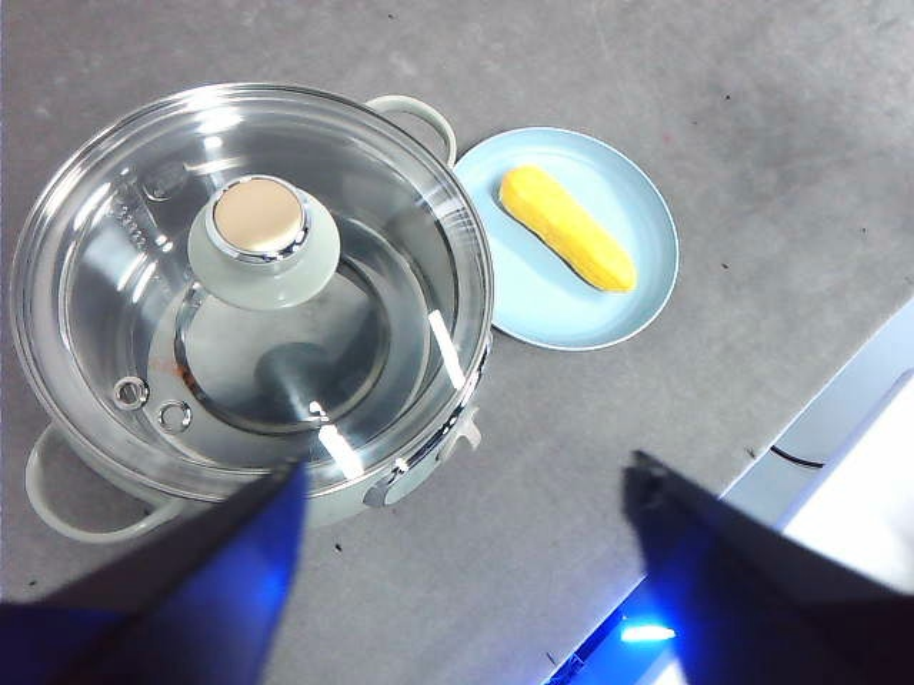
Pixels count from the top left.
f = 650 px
Q1. Which way does the lid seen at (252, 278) travel if it's shoved inward, toward the photo's middle, left or right?
Options: left | right
A1. right

Q2. Which of the gripper's sides, right or left, faces away from the lid from the wrist camera's view?
Options: left | right
A2. right

